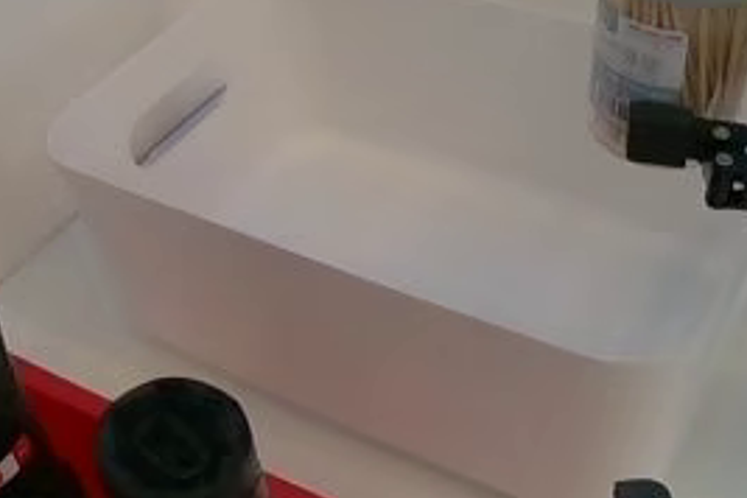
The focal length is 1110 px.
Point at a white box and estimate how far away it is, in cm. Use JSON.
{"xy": [353, 200], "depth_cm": 61.7}
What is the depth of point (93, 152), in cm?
52.4
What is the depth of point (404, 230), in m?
0.592
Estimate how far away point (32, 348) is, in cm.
55.7
